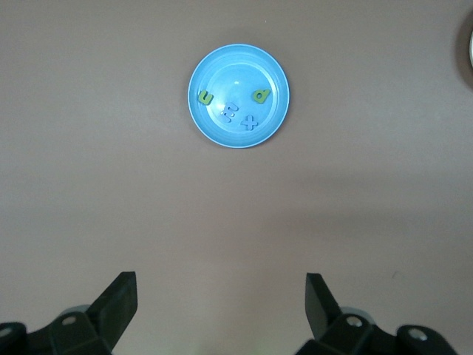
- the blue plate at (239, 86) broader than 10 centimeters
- Yes
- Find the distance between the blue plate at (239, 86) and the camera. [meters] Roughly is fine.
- 0.58 meters
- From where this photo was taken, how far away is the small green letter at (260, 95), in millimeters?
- 575 millimeters
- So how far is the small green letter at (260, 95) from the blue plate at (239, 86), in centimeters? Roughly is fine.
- 5 centimeters
